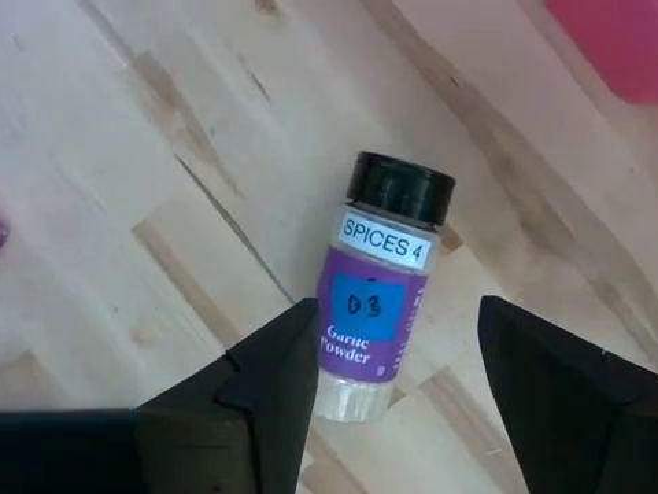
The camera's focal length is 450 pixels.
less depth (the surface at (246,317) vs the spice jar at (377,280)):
The spice jar at (377,280).
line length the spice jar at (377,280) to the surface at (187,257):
11.2 cm.
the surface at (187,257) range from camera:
23.8 cm.
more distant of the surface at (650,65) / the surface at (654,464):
The surface at (650,65).
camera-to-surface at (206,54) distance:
22.8 cm.
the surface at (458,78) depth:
20.9 cm.
